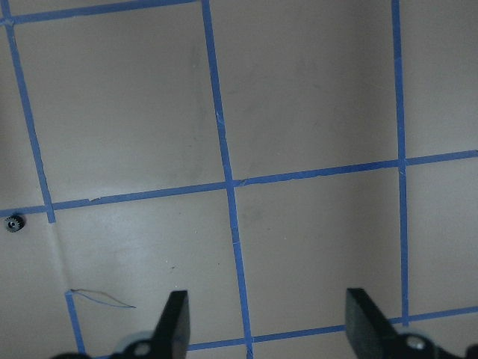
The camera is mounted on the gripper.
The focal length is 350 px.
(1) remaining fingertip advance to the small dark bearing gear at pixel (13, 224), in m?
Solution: 0.304 m ahead.
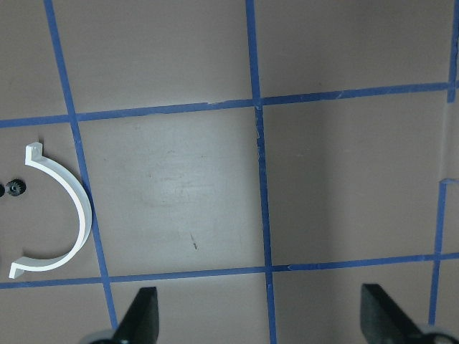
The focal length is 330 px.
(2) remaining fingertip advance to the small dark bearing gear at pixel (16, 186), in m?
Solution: 0.288 m ahead.
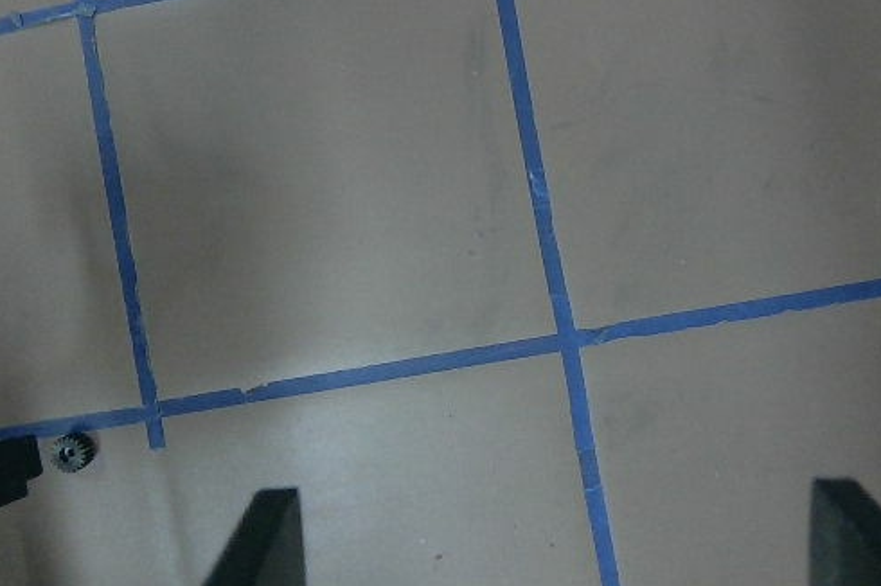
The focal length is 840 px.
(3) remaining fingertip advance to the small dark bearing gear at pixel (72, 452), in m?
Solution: 0.314 m ahead.
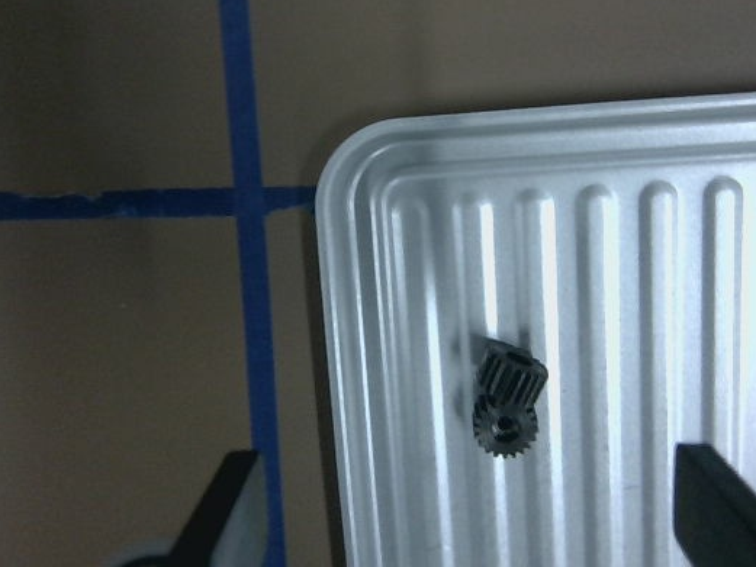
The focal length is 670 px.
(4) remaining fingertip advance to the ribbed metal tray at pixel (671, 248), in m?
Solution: 0.064 m ahead.
